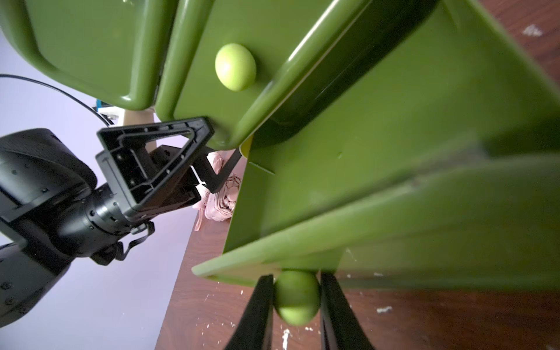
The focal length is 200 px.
The camera sees the round pale-green knob at (296,303) at a depth of 8 centimetres.
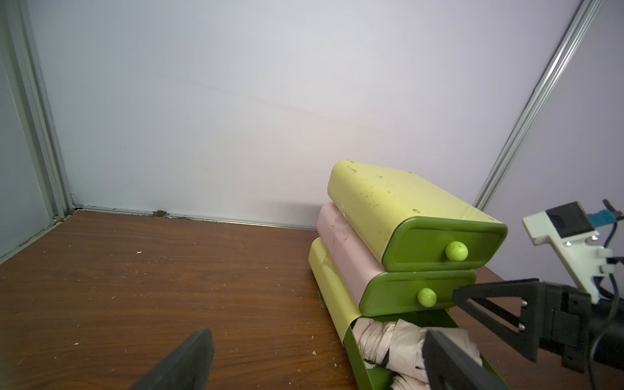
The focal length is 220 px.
The camera sees the pink shell at (344,249) at a depth of 32 centimetres.
